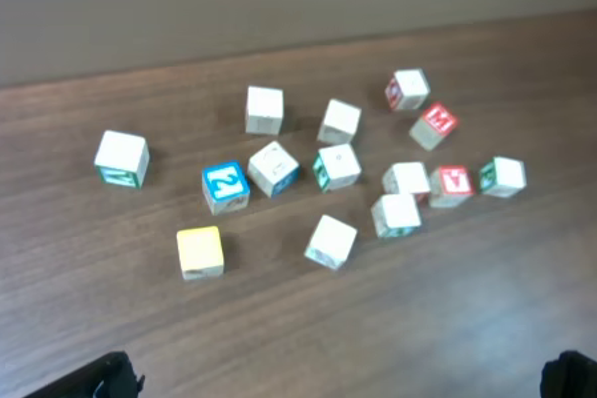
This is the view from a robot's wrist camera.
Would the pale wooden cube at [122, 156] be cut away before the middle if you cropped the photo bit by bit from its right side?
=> no
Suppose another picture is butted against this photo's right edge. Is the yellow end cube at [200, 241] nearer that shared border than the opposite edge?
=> no
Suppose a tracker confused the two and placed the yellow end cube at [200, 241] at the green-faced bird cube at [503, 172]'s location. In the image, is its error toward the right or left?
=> right
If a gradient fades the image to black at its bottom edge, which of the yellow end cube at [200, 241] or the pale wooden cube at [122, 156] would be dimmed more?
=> the yellow end cube
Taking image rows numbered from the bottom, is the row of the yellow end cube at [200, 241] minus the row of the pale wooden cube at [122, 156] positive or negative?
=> negative
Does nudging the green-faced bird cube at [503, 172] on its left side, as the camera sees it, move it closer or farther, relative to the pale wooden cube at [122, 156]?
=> farther
